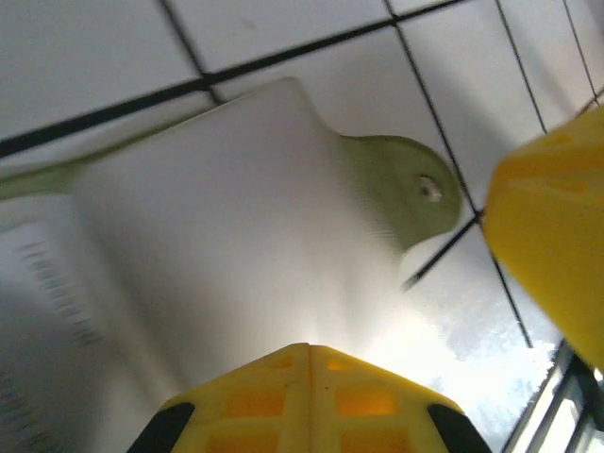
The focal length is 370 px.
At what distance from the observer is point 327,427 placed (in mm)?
58

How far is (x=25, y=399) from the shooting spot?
7.5cm

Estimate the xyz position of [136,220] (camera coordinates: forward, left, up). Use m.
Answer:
(0.091, 0.040, 0.002)

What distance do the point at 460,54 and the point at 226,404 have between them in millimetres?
198

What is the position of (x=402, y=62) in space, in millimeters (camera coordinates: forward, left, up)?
(165, -45, 74)

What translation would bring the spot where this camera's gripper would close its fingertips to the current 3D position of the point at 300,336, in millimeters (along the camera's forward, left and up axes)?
(18, 1, 2)

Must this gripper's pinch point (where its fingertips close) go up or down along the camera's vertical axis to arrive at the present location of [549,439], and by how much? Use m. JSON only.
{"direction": "down", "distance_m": 0.079}

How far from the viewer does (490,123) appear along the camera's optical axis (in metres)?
0.20

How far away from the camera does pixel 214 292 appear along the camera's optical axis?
0.10 m

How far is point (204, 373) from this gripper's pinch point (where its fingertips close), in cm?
2.6

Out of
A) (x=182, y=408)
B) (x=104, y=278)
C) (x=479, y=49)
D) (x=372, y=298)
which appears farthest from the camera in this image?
(x=479, y=49)

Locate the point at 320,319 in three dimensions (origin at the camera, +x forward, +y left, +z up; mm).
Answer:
(117, -6, -28)

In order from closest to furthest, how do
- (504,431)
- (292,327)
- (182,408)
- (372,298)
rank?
1. (182,408)
2. (292,327)
3. (372,298)
4. (504,431)

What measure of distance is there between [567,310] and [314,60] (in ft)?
0.37

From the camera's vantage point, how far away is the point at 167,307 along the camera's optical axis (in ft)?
0.30

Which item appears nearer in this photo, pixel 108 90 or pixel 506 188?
pixel 506 188

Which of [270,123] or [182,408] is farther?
[270,123]

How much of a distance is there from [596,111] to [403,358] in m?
0.10

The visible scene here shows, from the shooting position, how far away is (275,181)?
0.11m

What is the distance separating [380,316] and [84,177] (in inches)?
4.13

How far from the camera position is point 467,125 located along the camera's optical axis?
7.38 inches

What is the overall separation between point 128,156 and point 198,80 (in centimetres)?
3.5

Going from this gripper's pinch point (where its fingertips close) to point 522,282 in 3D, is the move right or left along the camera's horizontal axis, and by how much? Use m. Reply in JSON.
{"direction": "right", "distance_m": 0.045}

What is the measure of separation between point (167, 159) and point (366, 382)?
72 millimetres

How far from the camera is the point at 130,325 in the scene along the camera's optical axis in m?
0.09

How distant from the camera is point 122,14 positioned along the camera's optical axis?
10.2 cm
